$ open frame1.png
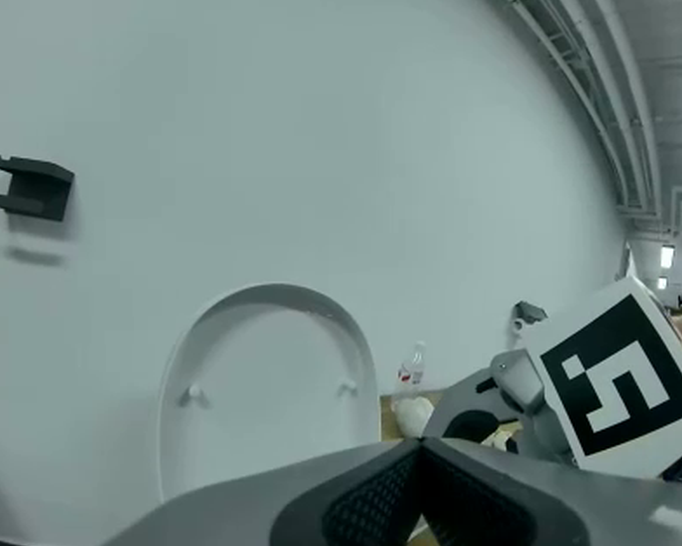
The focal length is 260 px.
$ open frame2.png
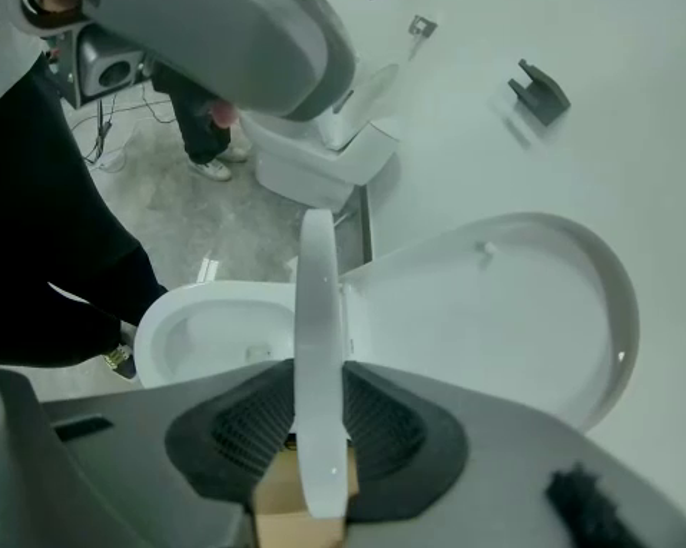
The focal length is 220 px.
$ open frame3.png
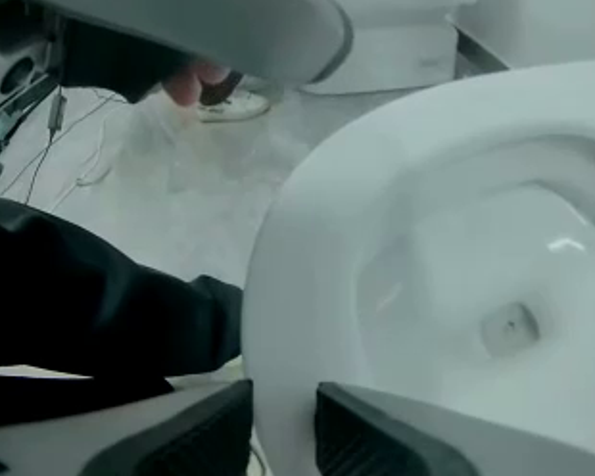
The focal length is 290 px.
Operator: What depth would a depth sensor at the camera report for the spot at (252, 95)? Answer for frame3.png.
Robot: about 88.3 cm
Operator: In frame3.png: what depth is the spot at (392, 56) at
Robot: about 78.0 cm
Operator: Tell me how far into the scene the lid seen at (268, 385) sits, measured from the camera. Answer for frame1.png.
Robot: about 39.9 cm
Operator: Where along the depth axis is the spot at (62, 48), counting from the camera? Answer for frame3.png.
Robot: about 8.5 cm
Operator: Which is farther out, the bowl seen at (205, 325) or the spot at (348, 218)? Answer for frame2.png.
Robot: the spot at (348, 218)
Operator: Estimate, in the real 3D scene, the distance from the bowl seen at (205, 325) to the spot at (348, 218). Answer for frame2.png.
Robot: about 97.7 cm
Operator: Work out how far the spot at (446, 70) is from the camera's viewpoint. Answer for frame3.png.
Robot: about 82.9 cm
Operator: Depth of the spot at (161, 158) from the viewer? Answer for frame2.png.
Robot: about 81.7 cm
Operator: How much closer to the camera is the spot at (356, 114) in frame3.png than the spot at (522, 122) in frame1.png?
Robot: 13.2 cm
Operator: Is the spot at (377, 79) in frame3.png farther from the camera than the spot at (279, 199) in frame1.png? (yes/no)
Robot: yes
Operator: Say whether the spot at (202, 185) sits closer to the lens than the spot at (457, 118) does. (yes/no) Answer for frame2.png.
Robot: no
